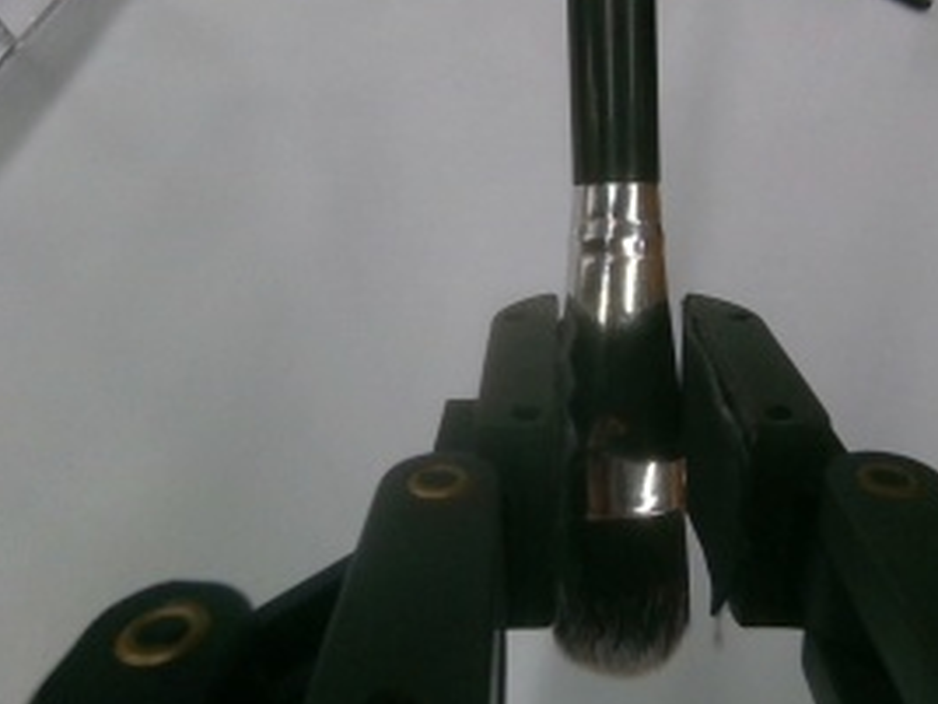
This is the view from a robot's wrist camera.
Q: So how far away from us is the thick black makeup brush seen at [624, 565] in this picture? Roughly is fine.
A: 0.09 meters
Q: Hey, how wide's the silver ferrule seen at [617, 271]? Roughly is fine.
A: 0.01 meters
Q: Report the depth value at the silver ferrule seen at [617, 271]. Roughly is fine.
A: 0.08 meters
